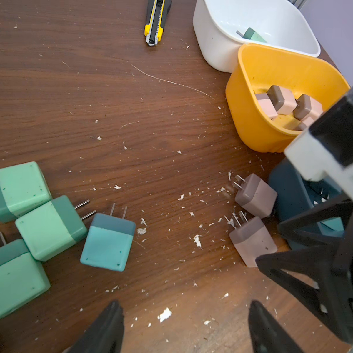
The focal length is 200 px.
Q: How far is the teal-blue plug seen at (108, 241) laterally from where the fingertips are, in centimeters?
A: Left 7.1 cm
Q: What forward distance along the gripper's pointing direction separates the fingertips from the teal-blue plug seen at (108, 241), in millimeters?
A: 86 mm
